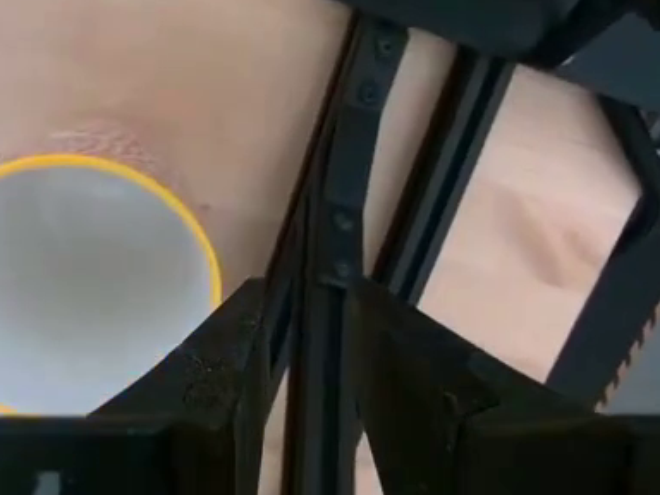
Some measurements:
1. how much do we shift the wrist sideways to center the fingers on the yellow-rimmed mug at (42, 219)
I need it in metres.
Approximately 0.072 m to the left.
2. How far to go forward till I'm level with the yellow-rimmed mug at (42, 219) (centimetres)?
4.7 cm ahead.
